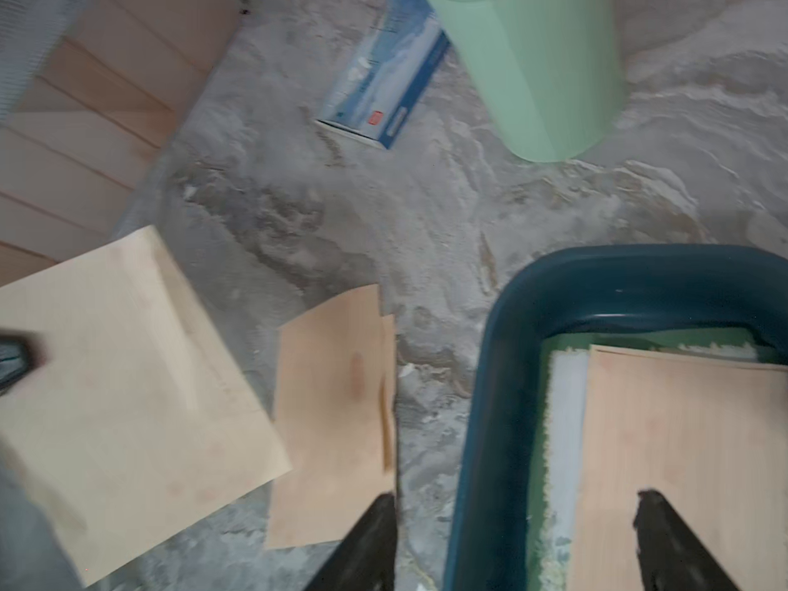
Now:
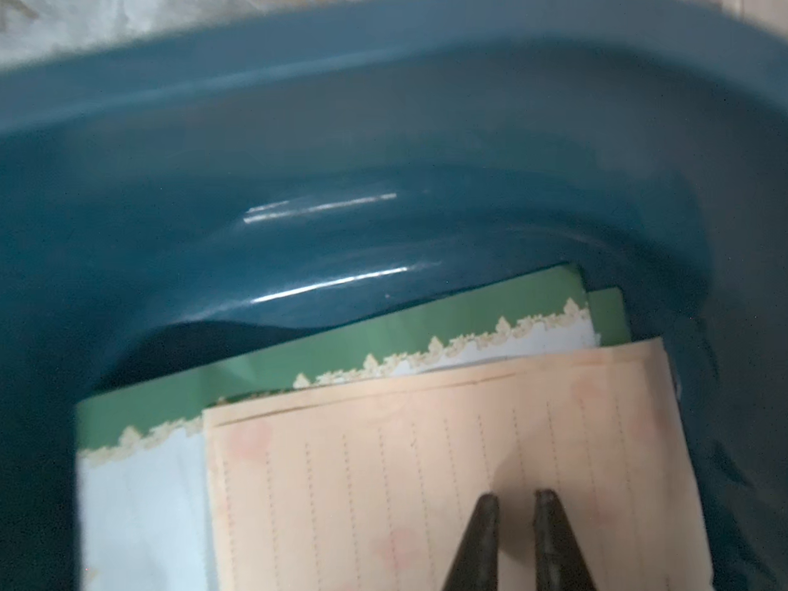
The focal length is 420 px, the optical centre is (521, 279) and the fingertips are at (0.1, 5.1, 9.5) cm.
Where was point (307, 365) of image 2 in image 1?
[631, 341]
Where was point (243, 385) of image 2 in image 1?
[606, 341]
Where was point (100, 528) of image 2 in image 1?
[557, 375]
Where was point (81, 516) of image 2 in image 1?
[551, 371]
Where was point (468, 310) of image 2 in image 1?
[699, 335]
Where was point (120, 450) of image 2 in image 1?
[566, 353]
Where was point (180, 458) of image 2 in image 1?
[581, 360]
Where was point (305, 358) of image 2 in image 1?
[630, 339]
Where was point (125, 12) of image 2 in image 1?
[603, 210]
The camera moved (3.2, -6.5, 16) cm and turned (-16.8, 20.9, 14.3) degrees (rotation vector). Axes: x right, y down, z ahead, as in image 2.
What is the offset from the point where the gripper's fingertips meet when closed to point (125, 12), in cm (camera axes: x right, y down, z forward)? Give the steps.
Same point in image 1: (603, 210)
Lens distortion: small
Corrected for the turn = (603, 210) rotated by (16.8, -20.9, -14.3) degrees = (410, 72)
Parallax in x = 410 - 125 = 285 px
Pixels from centre = 410 - 521 = -111 px
Depth = (focal length * move right - pixels from centre * move ahead) / parallax = (420 * 3.2 - (-111) * 16) / 285 = (1344 - (-1776)) / 285 = 3120 / 285 = 10.9 cm
Right of the camera: about -10.3 cm
Down from the camera: about -6.5 cm
From the fingertips = (right, down, depth) - fingertips = (-10.3, -6.5, 10.9) - (0.1, 5.1, 9.5) = (-10.4, -11.6, 1.4) cm
Between the fingers? no
